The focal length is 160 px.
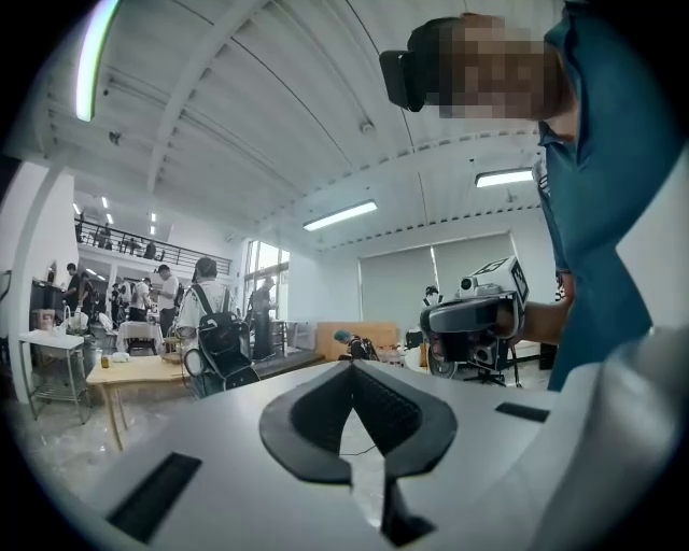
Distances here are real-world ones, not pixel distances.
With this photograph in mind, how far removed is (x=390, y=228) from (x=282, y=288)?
3974mm

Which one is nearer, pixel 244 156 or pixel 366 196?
pixel 244 156

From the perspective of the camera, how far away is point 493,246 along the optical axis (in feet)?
8.57

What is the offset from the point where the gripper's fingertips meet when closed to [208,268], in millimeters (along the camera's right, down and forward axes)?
(-1071, -129, 923)

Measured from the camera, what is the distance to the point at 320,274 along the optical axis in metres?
4.36

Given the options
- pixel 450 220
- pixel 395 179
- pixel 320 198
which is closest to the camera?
pixel 395 179

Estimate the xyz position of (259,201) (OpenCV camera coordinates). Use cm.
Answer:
(-132.2, -117.3, 218.6)

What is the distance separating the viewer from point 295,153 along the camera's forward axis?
1.46 metres

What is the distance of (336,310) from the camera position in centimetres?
399.3

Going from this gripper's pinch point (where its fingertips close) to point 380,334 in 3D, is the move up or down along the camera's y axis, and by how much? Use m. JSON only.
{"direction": "down", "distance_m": 1.117}

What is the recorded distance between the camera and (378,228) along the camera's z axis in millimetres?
3269

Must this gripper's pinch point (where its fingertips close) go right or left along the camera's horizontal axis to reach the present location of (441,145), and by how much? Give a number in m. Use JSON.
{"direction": "right", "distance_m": 1.027}

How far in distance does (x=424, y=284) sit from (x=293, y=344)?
3410mm

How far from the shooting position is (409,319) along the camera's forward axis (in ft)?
10.82

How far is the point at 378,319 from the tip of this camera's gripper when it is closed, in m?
3.65

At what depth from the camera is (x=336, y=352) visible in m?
3.54

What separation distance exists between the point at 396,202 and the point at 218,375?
2.91 m

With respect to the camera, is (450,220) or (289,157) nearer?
(289,157)

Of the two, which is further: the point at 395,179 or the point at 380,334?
the point at 380,334

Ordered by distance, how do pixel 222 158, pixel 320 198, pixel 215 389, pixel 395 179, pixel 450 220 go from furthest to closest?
pixel 450 220 → pixel 320 198 → pixel 395 179 → pixel 222 158 → pixel 215 389

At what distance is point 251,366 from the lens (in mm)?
974

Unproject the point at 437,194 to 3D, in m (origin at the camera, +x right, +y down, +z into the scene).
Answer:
(1.395, -1.292, 2.145)

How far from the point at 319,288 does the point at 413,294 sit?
238.7cm

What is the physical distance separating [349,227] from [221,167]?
2.37 m

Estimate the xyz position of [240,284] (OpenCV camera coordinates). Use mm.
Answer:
(-4687, 282, 6473)

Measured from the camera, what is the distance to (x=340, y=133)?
4.209 feet

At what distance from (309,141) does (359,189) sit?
970mm
